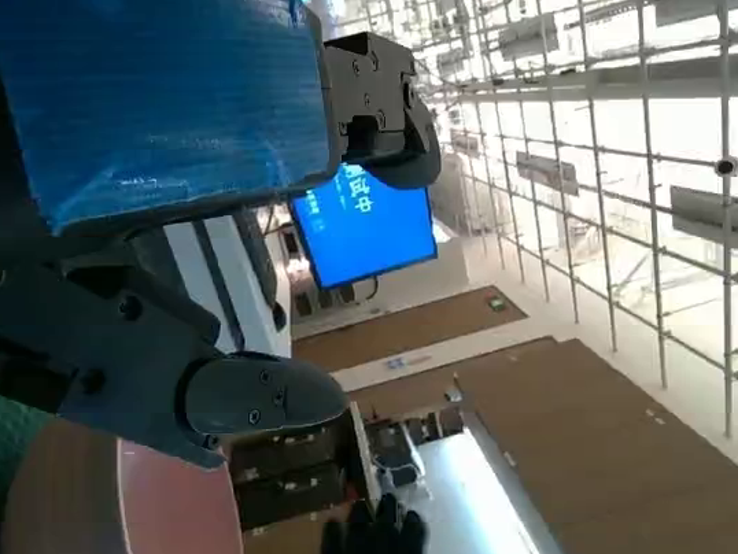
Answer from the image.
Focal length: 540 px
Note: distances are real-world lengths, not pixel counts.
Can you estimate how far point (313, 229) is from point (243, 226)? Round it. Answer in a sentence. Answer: The Euclidean distance from point (243, 226) to point (313, 229) measures 26 cm.
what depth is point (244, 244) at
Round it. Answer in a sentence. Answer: Point (244, 244) appears at a camera distance of 122 cm.
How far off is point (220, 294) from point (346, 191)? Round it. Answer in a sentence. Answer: The estimated distance from point (220, 294) to point (346, 191) is 44 cm.
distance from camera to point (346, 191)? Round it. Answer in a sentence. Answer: The range from the camera to point (346, 191) is 141 cm.
